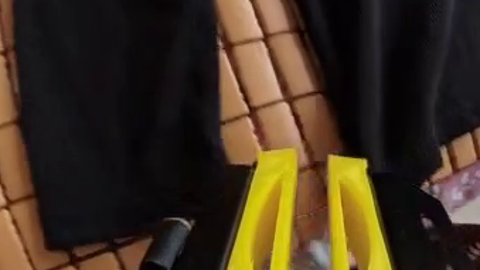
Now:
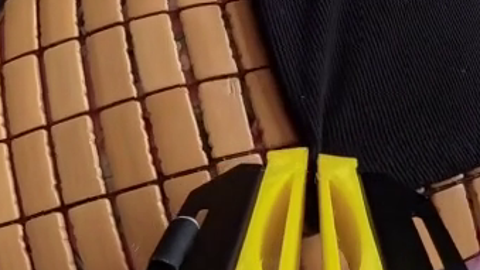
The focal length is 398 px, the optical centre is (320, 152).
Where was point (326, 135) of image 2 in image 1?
[340, 84]
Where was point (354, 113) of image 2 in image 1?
[359, 67]
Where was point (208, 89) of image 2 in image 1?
[244, 51]
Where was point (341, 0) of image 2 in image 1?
out of view
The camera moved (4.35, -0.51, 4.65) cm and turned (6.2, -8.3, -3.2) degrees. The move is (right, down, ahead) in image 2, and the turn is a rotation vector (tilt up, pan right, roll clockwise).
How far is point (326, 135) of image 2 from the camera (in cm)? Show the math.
Match in image 1: (340, 84)
Lens distortion: small
Without the rotation = (340, 84) rotated by (-6.2, 8.3, 3.2) degrees = (401, 130)
Disparity in x = 401 - 326 = 75 px
Pixels from centre = 401 - 320 = 81 px
Depth = (focal length * move right - pixels from centre * move ahead) / disparity = (398 * 4.35 - 81 * 4.65) / 75 = (1731.3 - 376.65) / 75 = 1354.65 / 75 = 18.1 cm
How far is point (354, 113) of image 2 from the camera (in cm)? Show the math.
Match in image 1: (359, 67)
Lens distortion: small
Without the rotation = (359, 67) rotated by (-6.2, 8.3, 3.2) degrees = (421, 114)
Disparity in x = 421 - 354 = 67 px
Pixels from centre = 421 - 320 = 101 px
Depth = (focal length * move right - pixels from centre * move ahead) / disparity = (398 * 4.35 - 101 * 4.65) / 67 = (1731.3 - 469.65) / 67 = 1261.65 / 67 = 18.8 cm
